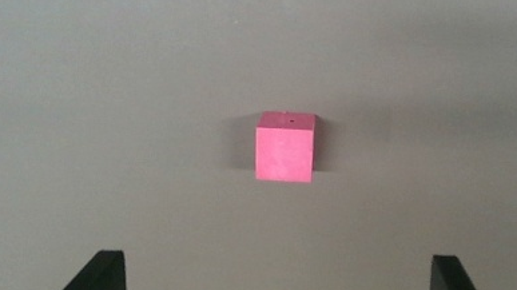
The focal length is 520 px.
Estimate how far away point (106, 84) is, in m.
0.60
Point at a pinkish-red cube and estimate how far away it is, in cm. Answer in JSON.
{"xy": [285, 132], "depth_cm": 54.5}
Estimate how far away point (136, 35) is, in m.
0.59
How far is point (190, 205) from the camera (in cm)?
63.2
